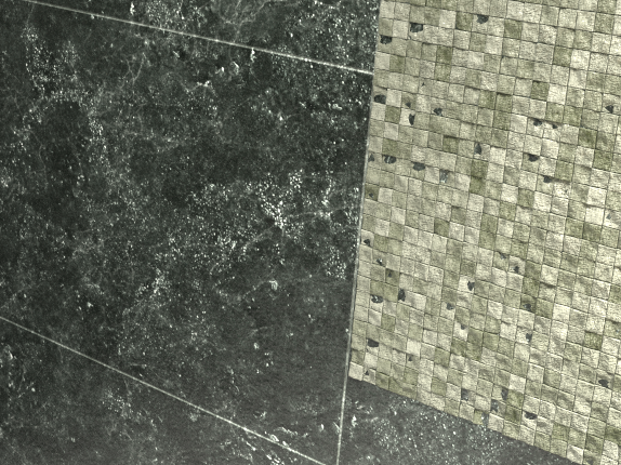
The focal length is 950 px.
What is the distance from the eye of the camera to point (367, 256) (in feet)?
3.93

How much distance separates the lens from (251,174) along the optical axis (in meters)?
1.29

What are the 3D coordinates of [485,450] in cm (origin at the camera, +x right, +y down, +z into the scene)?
(21, 27, 116)

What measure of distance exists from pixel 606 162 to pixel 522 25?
175 millimetres

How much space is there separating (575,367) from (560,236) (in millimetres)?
152

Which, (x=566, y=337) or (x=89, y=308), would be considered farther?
(x=89, y=308)

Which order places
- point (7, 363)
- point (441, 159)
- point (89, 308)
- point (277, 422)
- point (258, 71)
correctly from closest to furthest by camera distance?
point (441, 159)
point (258, 71)
point (277, 422)
point (89, 308)
point (7, 363)

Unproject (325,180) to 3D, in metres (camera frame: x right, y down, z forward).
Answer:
(0.02, -0.07, 1.21)

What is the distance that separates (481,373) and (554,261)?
0.59 feet

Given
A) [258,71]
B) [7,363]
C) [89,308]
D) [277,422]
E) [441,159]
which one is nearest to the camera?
[441,159]

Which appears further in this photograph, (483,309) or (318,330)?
(318,330)

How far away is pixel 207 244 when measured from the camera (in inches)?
53.7

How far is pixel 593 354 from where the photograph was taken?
1.04 metres

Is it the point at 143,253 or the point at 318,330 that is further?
the point at 143,253

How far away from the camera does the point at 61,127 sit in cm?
150

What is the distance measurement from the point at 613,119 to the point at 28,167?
3.19 ft

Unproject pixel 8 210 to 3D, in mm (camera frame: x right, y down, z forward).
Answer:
(-492, -38, 1620)

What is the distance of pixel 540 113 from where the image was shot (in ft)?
3.31

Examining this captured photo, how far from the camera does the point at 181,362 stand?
1.45 meters

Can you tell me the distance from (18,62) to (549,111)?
0.89 m

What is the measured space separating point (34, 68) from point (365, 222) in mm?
631

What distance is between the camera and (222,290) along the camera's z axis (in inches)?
53.8

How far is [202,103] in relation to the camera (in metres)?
1.31
